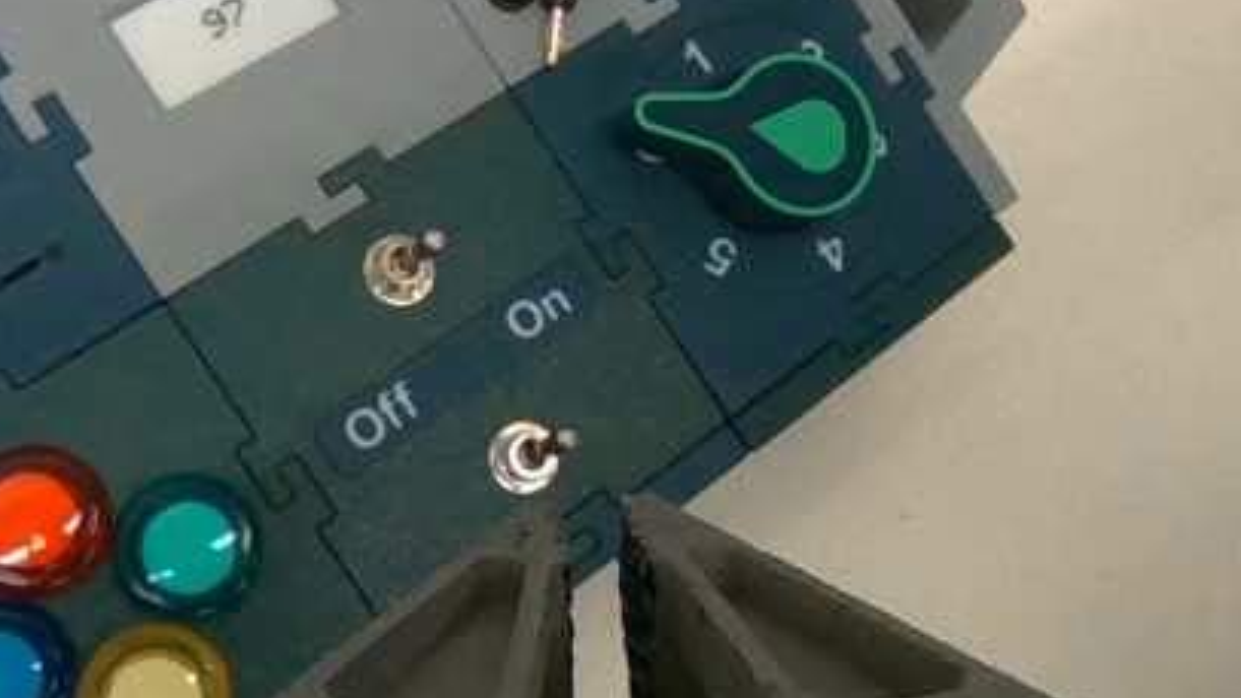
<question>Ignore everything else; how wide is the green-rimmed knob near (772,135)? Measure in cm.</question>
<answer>roughly 5.0 cm</answer>
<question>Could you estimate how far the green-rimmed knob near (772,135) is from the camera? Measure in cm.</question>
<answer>Roughly 32.8 cm.</answer>
